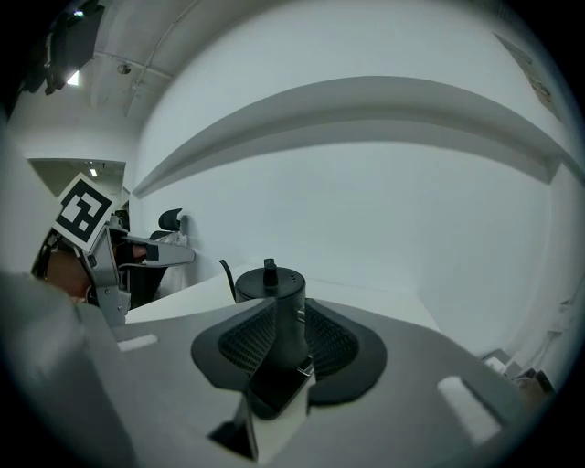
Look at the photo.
Q: Give me the depth of the kettle located at <269, 282>. Measure in centimeters. Leave out the unit.
A: 16.3
Q: In three-dimensional space, how far apart are the kettle located at <269, 282> and point <275, 205> (centimeters)? Leave out the unit.
A: 47.6
Q: From where this photo was taken, how far away is point <266, 103> (centimeters)? Leave out the unit.
A: 42.2
Q: Could you figure out which of point <223, 150> and point <361, 243> is farther away?
A: point <223, 150>
Q: Say whether point <275, 205> is located less than 130 centimetres from the camera that shot this. True or false?
A: True
Q: For point <252, 275> and point <239, 255>, whose distance to the camera is larger?
A: point <239, 255>
Q: please estimate depth for point <204, 152>
Measure in centimeters. Leave out the unit.
A: 80.1
Q: Compute the norm of the vector from point <266, 103> to point <223, 150>. Measure in centimeters. Leave out the unit.
A: 42.7
